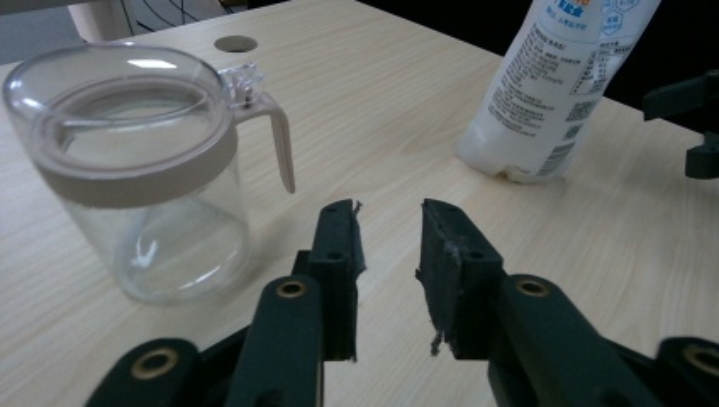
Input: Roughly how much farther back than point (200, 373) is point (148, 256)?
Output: 11.2 cm.
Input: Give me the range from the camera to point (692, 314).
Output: 23.0 cm.
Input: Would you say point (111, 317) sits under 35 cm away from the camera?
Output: Yes.
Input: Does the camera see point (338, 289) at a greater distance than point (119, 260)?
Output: No.
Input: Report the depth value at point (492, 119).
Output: 26.5 cm.
